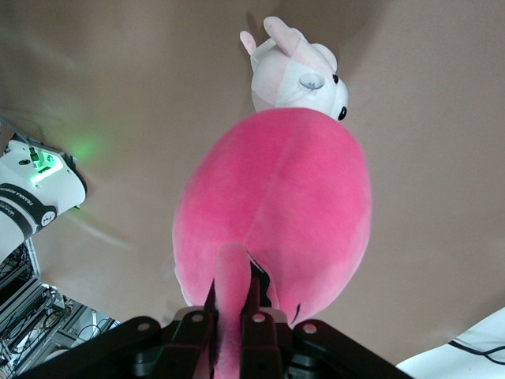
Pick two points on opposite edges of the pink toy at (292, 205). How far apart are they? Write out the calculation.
Actual span ~ 17.0 cm
Edge pixels: (183, 293), (361, 151)
Span in pixels = sqrt((361 - 183)**2 + (293 - 151)**2) = 228 px
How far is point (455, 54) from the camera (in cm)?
39.6
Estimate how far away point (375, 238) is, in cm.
60.6
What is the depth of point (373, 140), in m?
0.495
